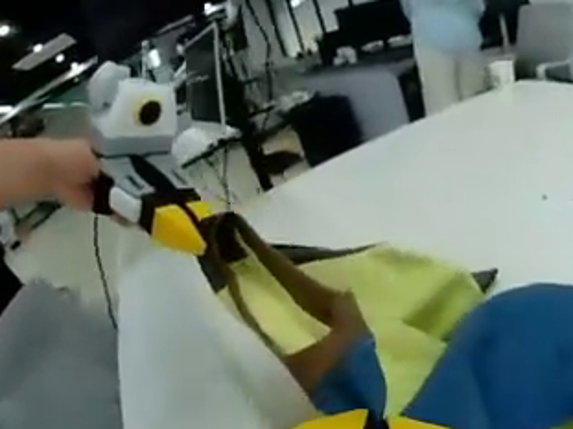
Query: For this image, determine the depth of the surface at column 389, row 72. (in m) Number only.
Result: 2.16
Query: At what distance from the camera does the surface at column 170, row 45 appear? (in m) Number only.
Result: 5.98
Query: The surface at column 391, row 63 — depth? (in m) Number only.
Result: 2.15
Query: How far from the camera would you say the surface at column 568, row 151 is? (in m) Number only.
Result: 0.51
